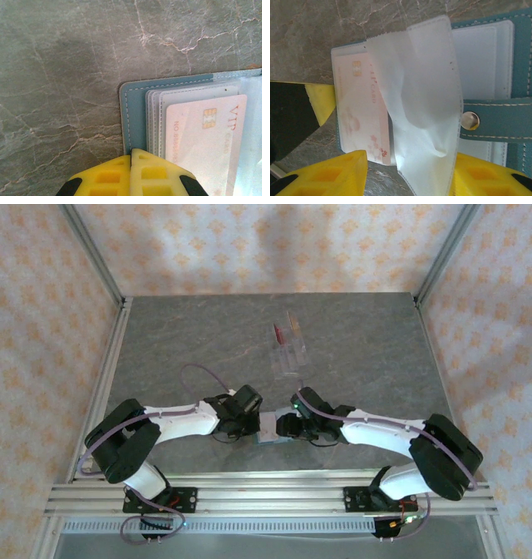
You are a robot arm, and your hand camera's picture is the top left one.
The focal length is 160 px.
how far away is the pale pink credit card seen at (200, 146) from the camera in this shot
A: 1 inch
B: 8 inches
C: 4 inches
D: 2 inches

C

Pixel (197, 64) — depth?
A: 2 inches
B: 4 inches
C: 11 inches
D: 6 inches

B

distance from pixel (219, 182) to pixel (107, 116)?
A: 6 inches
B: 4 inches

B

